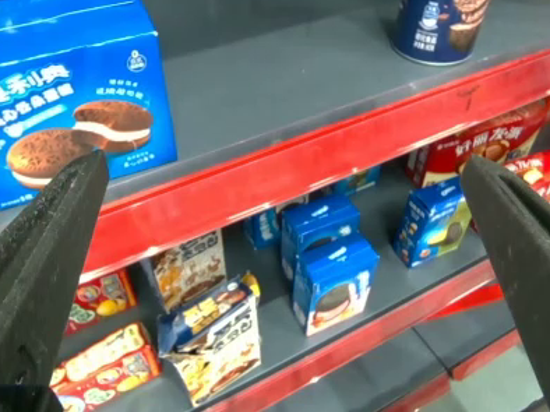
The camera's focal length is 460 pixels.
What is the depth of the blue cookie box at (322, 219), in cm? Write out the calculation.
Physical size ≈ 11.9 cm
Edges: (281, 249), (349, 201)
Size in pixels = √((349 - 281)² + (249 - 201)²) = 83 px
Depth = focal length × physical size / size in pixels = 460 × 11.9 / 83 = 66.0 cm
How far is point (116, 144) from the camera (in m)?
0.260
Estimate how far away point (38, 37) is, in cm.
22.0
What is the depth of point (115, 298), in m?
0.640
